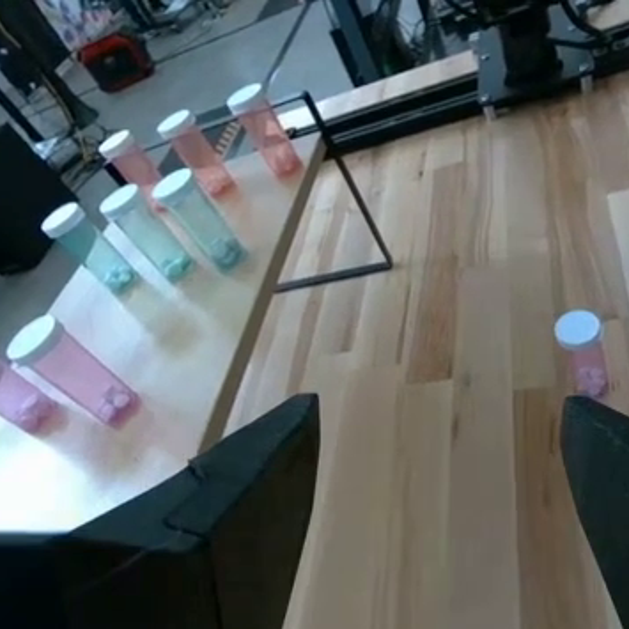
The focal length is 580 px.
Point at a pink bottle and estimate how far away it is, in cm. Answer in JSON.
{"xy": [43, 348], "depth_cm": 27.4}
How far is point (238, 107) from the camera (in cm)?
39.5
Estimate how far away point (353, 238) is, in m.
0.609
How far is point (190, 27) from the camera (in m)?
4.997
